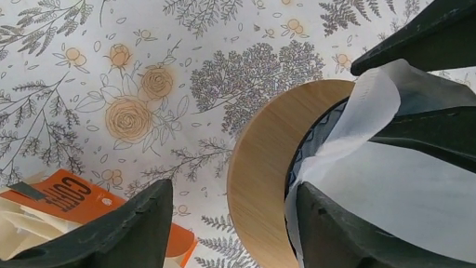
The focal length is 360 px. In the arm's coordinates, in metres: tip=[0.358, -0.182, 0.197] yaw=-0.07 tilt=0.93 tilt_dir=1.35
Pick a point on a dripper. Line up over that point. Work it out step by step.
Dripper: at (259, 168)
Spot straight below the gripper: (192, 172)
Error right in the picture ≈ 0.023 m
Error up in the picture ≈ 0.008 m
Picture right, in the arm's axes = (cos(yaw), sin(yaw)) = (cos(-0.07), sin(-0.07)) = (0.998, -0.070)
Picture up, in the arm's axes = (-sin(yaw), cos(yaw)) = (0.070, 0.998)
Move = error right × picture right + error up × picture up = 0.023 × (0.998, -0.070) + 0.008 × (0.070, 0.998) = (0.024, 0.006) m
New position = tip + move = (0.358, -0.182) + (0.024, 0.006) = (0.382, -0.176) m
Length of the move = √(0.024² + 0.006²) = 0.025 m
Already lined up (within 0.02 m)? 0.025 ≥ 0.02, so no
